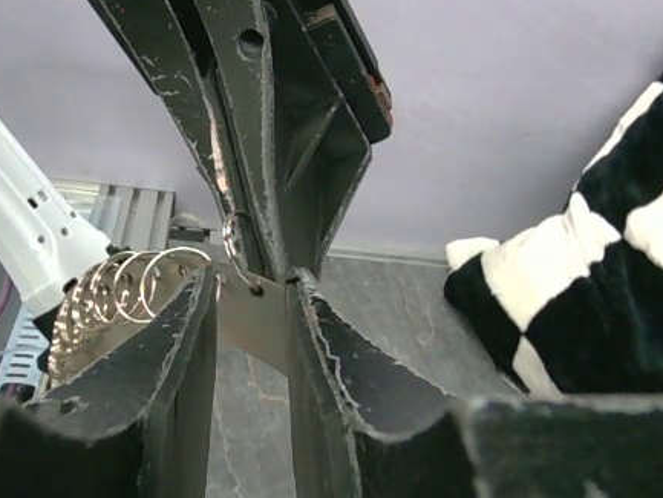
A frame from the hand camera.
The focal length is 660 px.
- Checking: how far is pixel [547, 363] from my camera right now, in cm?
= 60.6
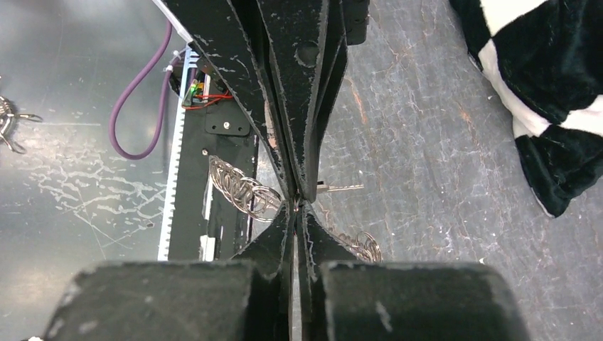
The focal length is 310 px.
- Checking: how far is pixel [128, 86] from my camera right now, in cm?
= 47.3
